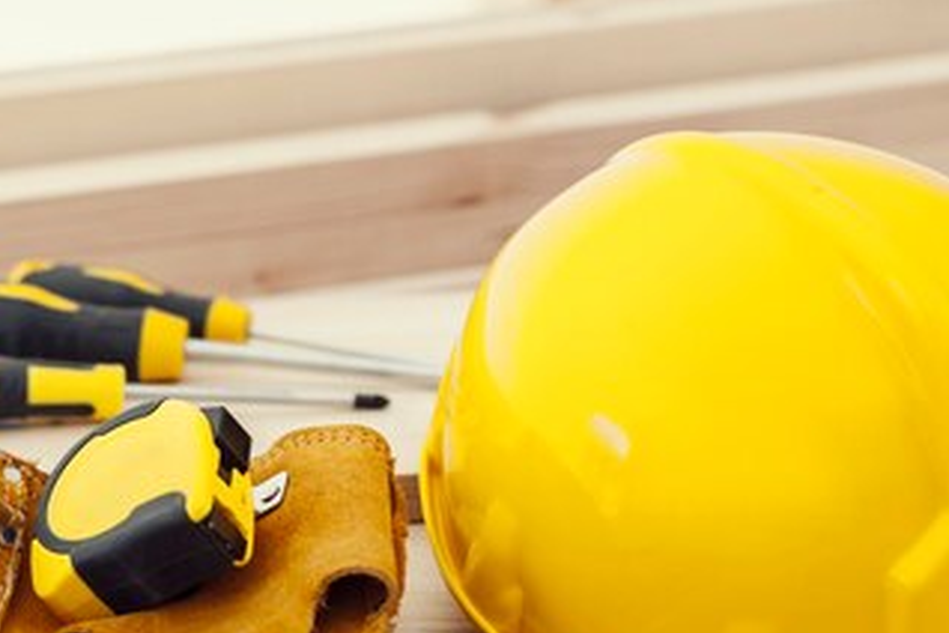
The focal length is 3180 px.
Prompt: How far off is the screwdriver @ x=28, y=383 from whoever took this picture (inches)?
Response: Roughly 40.1 in.

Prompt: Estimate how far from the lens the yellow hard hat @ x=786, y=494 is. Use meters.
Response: I'd say 0.842 m.

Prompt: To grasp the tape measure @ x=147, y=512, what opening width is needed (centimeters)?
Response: Close to 7.2 cm.

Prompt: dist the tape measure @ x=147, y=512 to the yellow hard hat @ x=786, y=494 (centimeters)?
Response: My estimate is 17.1 cm.

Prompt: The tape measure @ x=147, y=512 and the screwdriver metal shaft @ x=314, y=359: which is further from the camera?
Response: Probably the screwdriver metal shaft.

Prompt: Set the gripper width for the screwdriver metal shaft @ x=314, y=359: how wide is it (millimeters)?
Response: It's about 5 mm across.

